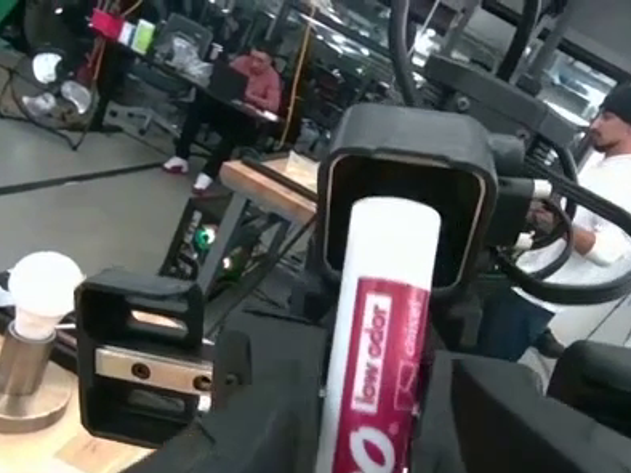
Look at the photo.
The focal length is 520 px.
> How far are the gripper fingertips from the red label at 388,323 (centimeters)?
1.5 cm
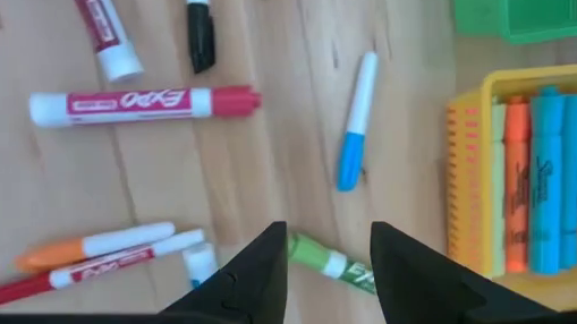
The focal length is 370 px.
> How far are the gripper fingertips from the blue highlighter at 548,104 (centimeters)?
19.2 cm
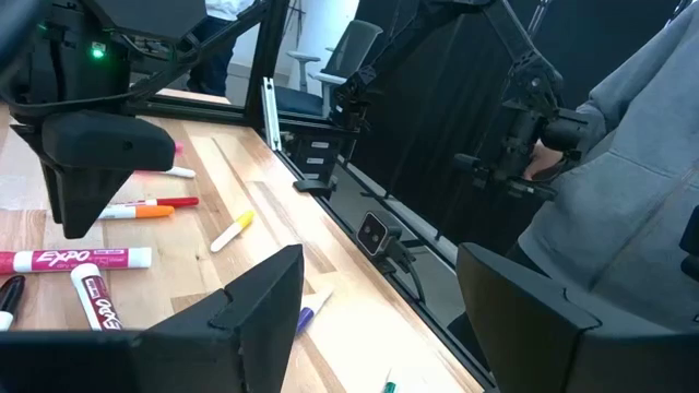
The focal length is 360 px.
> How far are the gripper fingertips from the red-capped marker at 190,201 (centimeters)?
37.4 cm
